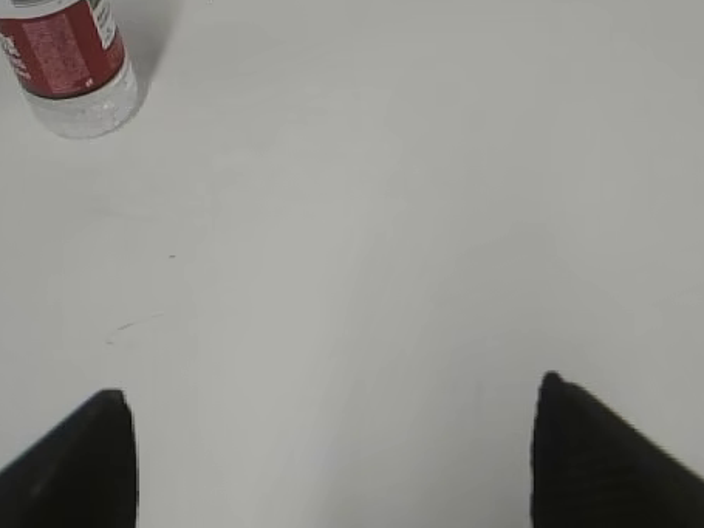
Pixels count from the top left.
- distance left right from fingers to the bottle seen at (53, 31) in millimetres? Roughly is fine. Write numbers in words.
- Left by one hundred thirty-six millimetres
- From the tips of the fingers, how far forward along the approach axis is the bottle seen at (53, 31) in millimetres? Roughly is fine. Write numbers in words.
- Three hundred eight millimetres
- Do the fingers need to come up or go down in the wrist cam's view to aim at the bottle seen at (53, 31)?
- Up
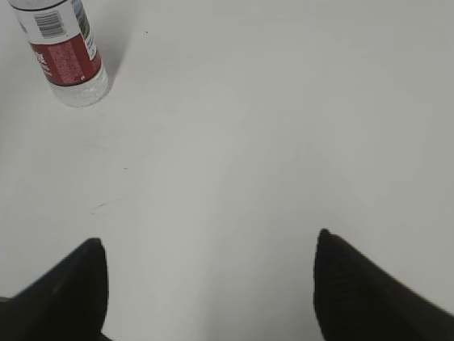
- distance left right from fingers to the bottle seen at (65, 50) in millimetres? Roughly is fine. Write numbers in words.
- Left by one hundred thirty-four millimetres
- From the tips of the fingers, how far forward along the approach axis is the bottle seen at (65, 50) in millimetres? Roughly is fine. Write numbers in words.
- Three hundred nine millimetres
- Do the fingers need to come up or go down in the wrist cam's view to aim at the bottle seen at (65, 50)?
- Up
